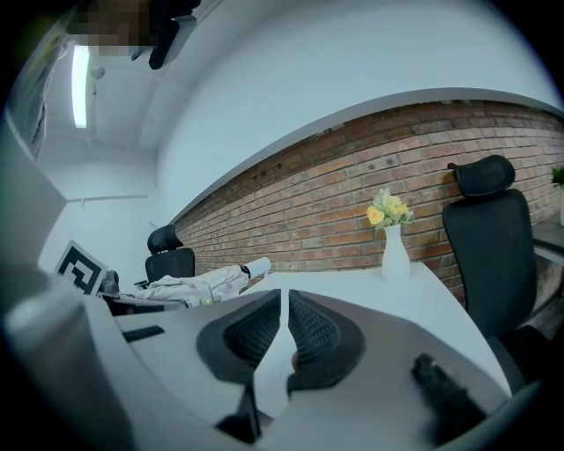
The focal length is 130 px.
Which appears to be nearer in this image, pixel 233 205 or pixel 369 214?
pixel 369 214

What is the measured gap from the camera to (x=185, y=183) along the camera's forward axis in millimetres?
1162

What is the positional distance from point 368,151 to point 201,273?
1.974 meters

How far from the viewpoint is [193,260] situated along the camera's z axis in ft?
2.508

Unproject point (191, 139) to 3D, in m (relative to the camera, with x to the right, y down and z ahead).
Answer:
(-0.940, -0.871, 1.061)

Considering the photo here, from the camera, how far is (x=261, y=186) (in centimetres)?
82.7

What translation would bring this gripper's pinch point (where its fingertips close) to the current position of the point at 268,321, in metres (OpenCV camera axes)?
(-0.005, 0.019, -0.019)

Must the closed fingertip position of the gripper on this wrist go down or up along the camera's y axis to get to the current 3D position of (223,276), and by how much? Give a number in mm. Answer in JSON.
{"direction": "down", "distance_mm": 36}

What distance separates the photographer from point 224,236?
42.99 inches

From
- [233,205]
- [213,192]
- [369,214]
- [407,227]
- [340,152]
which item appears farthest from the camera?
[213,192]

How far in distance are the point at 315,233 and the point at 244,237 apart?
1.743 feet

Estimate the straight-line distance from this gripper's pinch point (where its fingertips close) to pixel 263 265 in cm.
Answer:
18.0

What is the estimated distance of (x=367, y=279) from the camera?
0.464 meters

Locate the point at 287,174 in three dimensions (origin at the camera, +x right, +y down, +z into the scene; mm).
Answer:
(20, -283, 723)

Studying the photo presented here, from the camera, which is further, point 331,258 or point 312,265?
point 312,265

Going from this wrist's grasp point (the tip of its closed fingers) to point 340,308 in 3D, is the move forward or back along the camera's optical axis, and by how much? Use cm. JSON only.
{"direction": "back", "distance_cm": 3.2}

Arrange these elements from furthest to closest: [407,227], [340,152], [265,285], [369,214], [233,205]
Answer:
[233,205], [265,285], [340,152], [407,227], [369,214]

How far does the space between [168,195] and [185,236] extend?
0.646 metres

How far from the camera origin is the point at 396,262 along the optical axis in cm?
36.9

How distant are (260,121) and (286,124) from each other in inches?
7.16

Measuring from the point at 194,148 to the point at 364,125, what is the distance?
1368 mm

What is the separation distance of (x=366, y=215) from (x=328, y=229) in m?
0.190

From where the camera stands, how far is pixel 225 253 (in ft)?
3.665

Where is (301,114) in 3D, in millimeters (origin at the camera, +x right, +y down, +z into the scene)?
(80, -500, 497)

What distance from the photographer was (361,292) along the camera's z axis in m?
0.398

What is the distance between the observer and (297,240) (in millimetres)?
734
